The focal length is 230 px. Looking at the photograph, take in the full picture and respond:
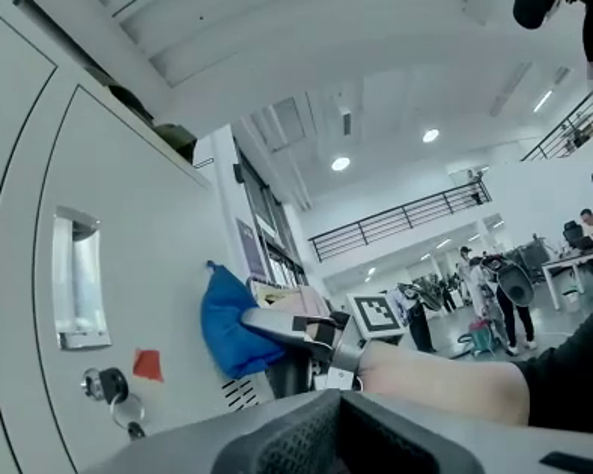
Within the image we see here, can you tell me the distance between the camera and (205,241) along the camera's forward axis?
0.351 m

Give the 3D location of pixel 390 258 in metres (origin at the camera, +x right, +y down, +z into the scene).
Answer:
(2.416, 0.497, 5.527)

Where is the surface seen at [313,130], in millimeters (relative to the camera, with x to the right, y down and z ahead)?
(309, -2234, 4676)

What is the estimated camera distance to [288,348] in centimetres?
25.9

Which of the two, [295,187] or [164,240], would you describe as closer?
[164,240]

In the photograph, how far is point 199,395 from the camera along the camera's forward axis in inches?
7.49

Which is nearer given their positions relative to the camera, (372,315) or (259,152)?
(372,315)

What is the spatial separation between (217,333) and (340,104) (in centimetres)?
502.4

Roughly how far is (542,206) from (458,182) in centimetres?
251.5

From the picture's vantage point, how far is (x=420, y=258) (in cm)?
547.9

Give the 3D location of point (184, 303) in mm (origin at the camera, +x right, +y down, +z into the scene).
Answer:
(-129, 71, 245)

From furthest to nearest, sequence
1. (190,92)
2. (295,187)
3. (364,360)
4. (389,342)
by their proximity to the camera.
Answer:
(295,187) > (190,92) > (389,342) > (364,360)

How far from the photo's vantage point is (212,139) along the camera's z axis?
197.5 cm

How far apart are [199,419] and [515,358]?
311.2cm

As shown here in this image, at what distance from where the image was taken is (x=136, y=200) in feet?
0.774

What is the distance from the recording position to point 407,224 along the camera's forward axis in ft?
18.570

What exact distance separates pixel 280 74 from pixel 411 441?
4.575 feet

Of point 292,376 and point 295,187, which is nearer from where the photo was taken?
point 292,376

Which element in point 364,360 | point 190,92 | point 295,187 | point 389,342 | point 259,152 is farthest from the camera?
point 295,187

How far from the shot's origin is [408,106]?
446.2 cm

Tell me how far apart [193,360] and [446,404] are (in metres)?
0.288

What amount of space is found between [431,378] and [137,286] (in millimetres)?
322

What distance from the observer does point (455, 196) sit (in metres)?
5.667
